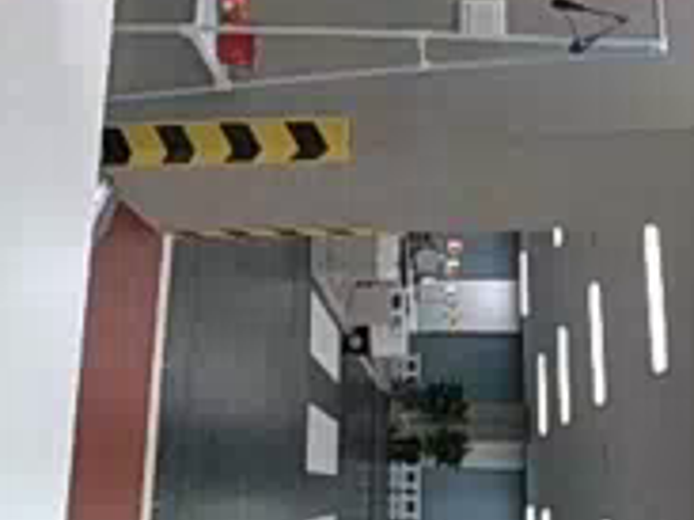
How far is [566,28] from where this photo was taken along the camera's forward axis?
224.1 cm

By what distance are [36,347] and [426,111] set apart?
1.841m

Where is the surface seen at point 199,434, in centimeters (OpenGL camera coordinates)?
(-65.6, -76.8, -357.8)

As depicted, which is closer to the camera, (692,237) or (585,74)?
(585,74)

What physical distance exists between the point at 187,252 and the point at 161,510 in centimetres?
106.6

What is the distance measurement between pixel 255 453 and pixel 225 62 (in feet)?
9.849

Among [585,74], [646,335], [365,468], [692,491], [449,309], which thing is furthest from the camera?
[449,309]

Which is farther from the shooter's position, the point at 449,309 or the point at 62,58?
the point at 449,309

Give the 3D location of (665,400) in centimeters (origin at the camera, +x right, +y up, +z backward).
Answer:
(230.8, -102.6, -613.6)

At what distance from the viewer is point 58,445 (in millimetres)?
505

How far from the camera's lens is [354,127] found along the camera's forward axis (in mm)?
2237

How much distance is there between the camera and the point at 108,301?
2.610 metres

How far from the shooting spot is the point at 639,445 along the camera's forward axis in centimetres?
685.8

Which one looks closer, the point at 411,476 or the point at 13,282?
the point at 13,282

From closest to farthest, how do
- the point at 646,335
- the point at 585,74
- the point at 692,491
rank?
the point at 585,74 → the point at 692,491 → the point at 646,335

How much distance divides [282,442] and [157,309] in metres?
2.620

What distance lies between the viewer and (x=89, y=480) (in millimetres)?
2480

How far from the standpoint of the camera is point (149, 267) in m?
2.976

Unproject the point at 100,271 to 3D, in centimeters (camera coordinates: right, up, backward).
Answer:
(-78.4, -3.6, -256.5)

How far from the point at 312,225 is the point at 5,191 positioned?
2433 mm

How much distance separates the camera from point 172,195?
102.60 inches

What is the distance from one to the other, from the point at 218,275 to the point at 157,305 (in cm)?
90.9

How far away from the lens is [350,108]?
7.379 ft
